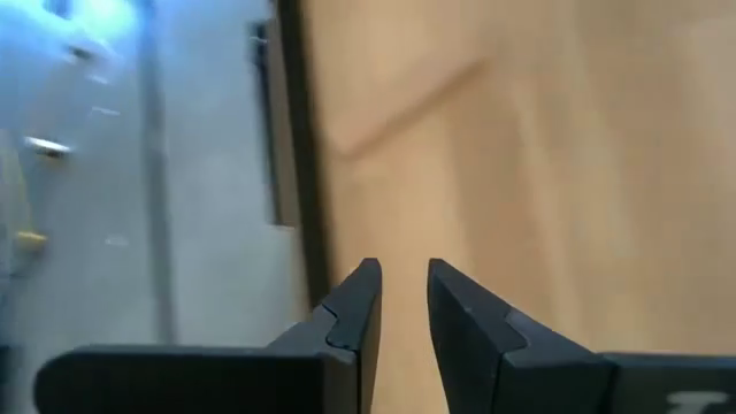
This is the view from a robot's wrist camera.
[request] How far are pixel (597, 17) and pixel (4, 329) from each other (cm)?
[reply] about 293cm
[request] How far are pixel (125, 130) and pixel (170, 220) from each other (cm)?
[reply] about 57cm
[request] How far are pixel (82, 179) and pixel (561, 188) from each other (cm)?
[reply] about 232cm
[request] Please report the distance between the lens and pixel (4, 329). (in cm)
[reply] about 204cm
